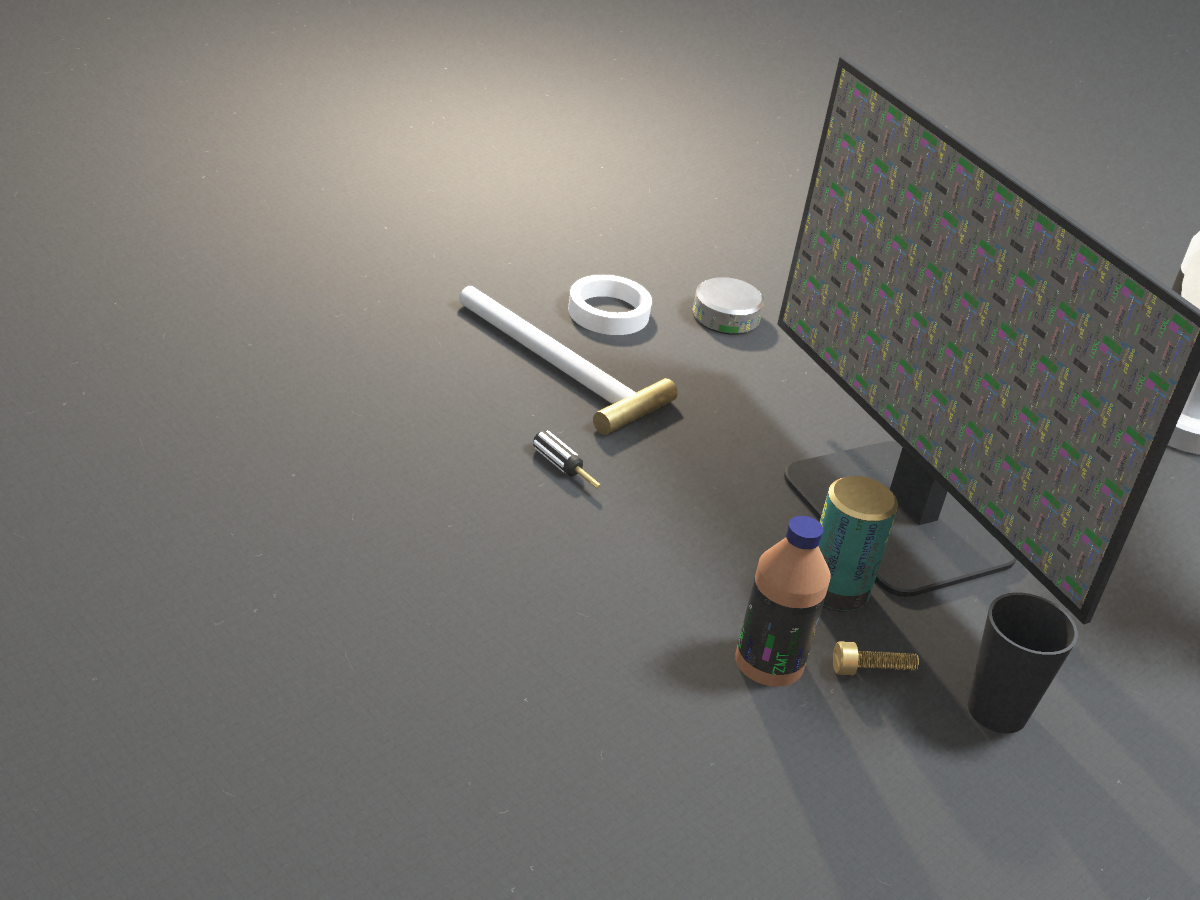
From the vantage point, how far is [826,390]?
179.7cm

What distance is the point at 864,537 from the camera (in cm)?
142.5

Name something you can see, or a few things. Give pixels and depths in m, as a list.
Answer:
- bottle (784, 606): 1.334 m
- hammer (575, 366): 1.731 m

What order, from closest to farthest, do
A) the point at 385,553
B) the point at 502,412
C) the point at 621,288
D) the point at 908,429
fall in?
the point at 385,553, the point at 908,429, the point at 502,412, the point at 621,288

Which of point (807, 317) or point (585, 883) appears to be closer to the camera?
point (585, 883)

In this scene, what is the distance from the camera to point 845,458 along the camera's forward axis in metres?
1.674

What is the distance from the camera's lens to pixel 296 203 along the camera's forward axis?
1.991 meters

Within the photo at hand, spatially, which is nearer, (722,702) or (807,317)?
(722,702)

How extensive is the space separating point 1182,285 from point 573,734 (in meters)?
0.933

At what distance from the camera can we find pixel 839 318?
64.38 inches

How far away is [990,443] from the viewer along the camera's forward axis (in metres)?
1.457

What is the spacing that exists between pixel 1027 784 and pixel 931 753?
0.280ft

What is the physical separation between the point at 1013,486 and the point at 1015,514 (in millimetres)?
27

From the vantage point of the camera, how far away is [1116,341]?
129.2cm

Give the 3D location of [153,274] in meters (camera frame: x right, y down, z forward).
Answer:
(-0.528, -0.208, 1.810)

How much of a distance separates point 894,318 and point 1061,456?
0.830 feet

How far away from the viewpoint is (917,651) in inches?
57.24

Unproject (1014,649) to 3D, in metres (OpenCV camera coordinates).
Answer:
(0.356, 0.171, 1.313)
